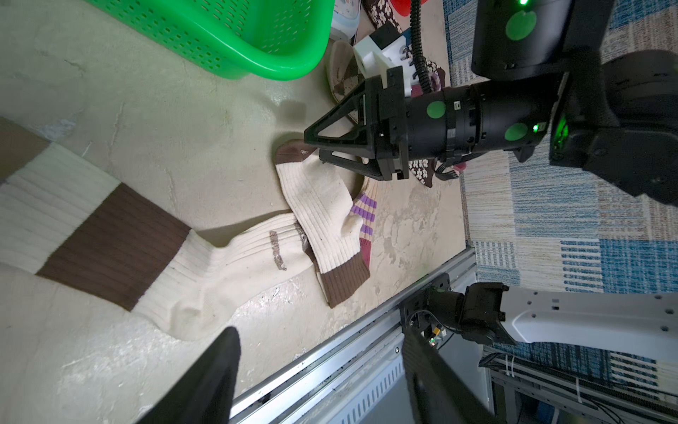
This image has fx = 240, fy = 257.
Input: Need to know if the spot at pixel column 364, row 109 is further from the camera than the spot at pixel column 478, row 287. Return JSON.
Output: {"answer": false}
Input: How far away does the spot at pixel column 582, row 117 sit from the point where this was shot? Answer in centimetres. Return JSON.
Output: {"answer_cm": 15.6}
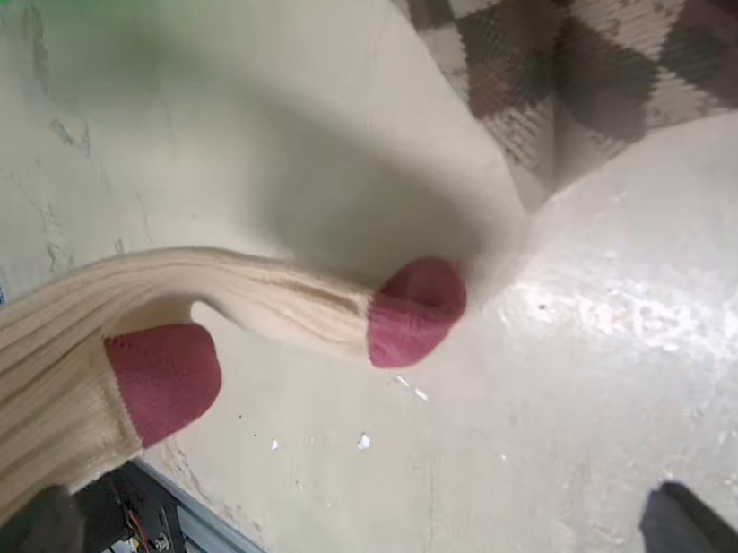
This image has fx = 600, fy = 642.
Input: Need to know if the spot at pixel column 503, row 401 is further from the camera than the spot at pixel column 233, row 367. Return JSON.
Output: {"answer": false}
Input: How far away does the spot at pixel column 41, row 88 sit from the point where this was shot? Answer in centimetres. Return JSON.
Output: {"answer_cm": 42.1}
